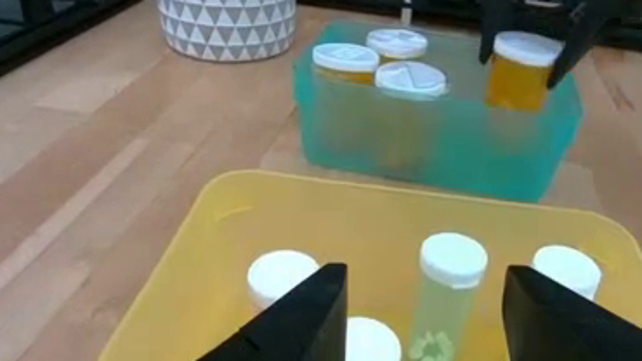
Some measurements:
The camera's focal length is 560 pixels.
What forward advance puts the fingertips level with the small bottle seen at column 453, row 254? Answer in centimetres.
Close to 11 centimetres.

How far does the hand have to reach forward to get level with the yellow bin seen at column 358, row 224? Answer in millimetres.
148 millimetres or so.

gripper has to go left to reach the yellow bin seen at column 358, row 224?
Yes.

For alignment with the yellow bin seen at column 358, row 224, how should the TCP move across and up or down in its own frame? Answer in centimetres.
In the tool frame, pointing the fingers straight at the yellow bin seen at column 358, row 224 calls for a shift of 2 centimetres to the left and 5 centimetres down.

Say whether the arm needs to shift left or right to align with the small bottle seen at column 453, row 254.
For the small bottle seen at column 453, row 254, it's right.

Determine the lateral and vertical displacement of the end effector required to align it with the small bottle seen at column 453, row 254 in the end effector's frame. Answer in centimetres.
Move the gripper 2 centimetres to the right and 4 centimetres down.

